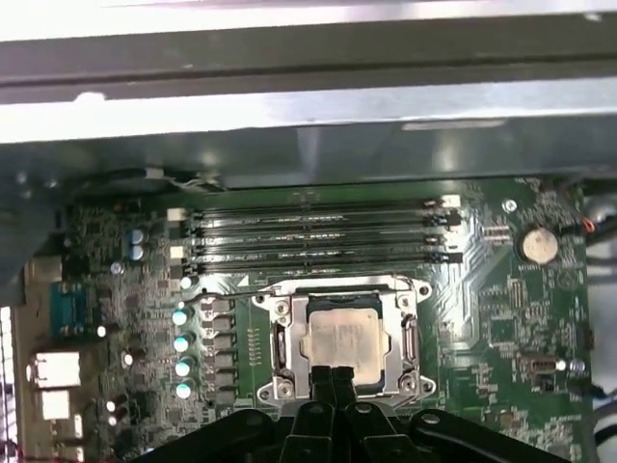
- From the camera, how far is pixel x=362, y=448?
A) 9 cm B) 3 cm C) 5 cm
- A) 9 cm
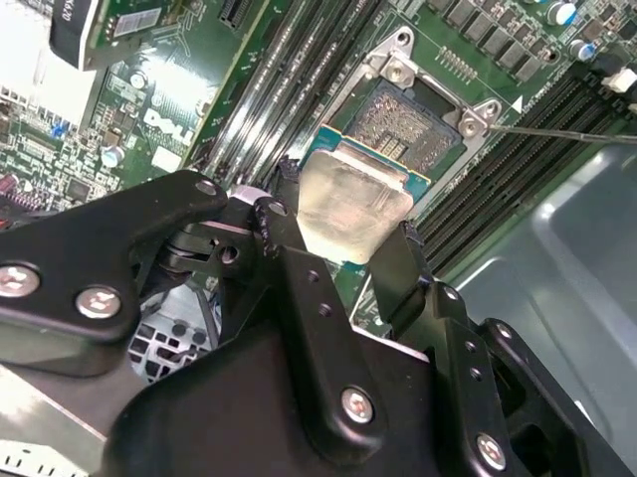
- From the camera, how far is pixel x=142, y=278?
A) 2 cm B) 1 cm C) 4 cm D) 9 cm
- D) 9 cm
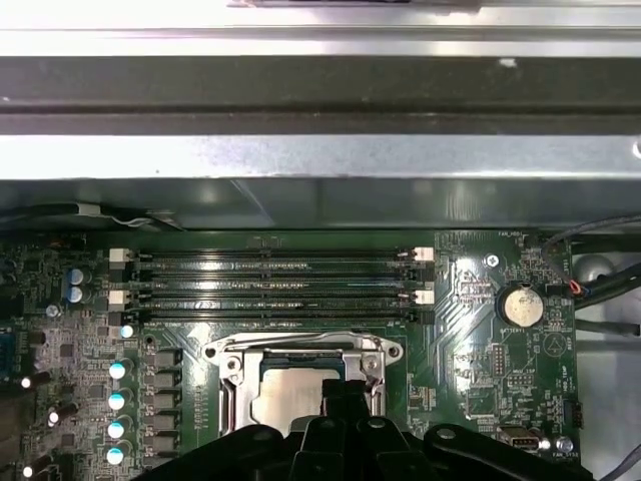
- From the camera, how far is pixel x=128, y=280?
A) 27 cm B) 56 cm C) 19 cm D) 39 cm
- C) 19 cm
